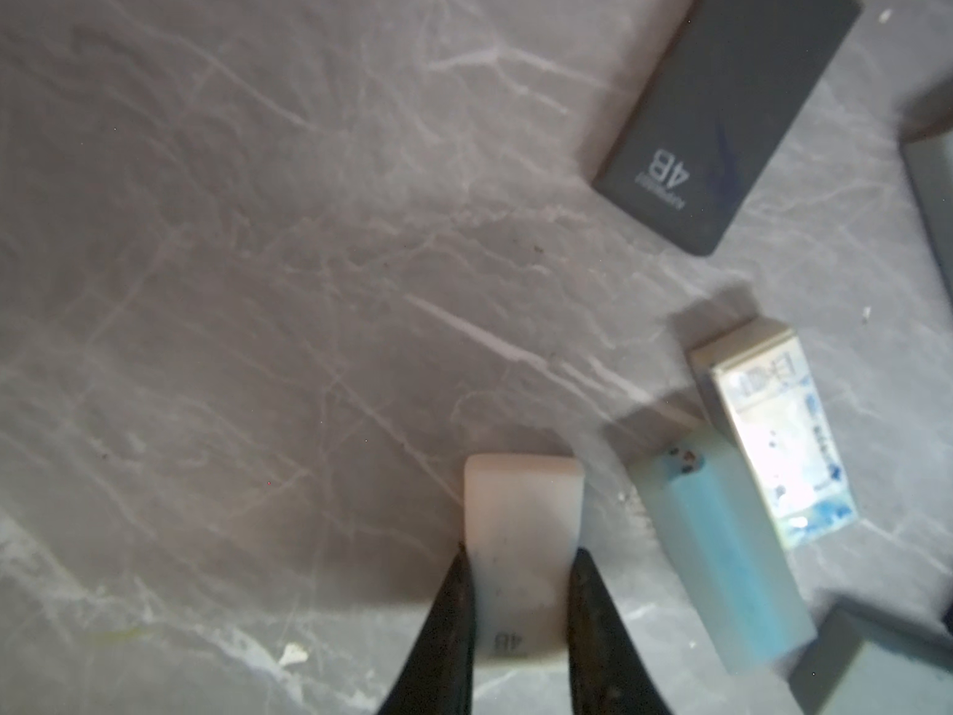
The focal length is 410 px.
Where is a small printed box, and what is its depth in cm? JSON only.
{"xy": [760, 398], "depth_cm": 7.9}
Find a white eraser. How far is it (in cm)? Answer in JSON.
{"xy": [522, 493], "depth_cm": 8.4}
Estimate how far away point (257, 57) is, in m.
0.077
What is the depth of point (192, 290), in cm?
8.6
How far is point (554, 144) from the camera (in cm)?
8.1
